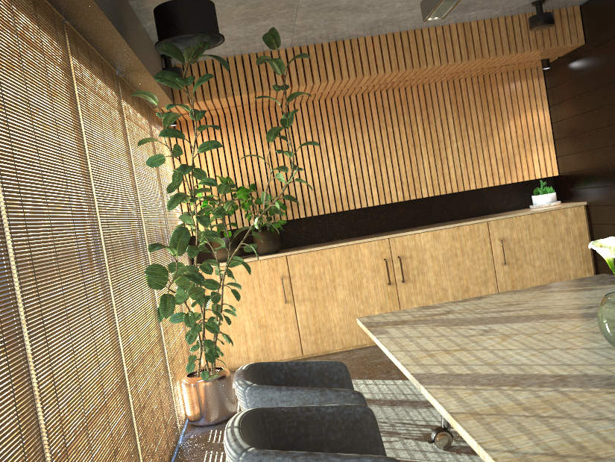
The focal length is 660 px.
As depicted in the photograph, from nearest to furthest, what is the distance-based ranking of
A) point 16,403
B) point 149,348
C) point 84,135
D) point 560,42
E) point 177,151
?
1. point 16,403
2. point 84,135
3. point 149,348
4. point 177,151
5. point 560,42

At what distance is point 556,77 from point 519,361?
20.8 feet

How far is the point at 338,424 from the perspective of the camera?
288 cm

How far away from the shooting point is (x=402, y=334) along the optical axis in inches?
149

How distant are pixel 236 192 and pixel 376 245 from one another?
1.90 m

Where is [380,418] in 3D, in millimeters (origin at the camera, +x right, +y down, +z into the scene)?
(580, 1484, 5232)

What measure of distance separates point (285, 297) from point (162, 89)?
112 inches

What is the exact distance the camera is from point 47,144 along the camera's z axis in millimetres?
3223

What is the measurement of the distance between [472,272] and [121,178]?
4599 mm

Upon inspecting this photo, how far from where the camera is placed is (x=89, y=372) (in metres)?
3.27

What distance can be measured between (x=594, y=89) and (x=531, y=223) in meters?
1.68

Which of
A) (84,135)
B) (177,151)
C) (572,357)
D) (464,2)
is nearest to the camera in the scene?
(572,357)

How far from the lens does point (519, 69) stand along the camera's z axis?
334 inches

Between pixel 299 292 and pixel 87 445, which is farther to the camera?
pixel 299 292

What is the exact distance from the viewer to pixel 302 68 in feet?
23.7

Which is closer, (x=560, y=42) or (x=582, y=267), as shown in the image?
(x=560, y=42)

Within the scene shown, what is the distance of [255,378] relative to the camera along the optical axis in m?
3.62

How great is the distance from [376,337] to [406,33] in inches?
177

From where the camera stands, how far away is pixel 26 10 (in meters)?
3.25

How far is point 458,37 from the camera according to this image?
735 centimetres

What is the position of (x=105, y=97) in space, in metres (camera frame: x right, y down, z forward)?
(-1.46, -0.96, 4.79)

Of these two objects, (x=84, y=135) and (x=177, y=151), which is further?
(x=177, y=151)

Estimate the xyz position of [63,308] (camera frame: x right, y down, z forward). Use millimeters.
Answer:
(-1118, 356, 3046)
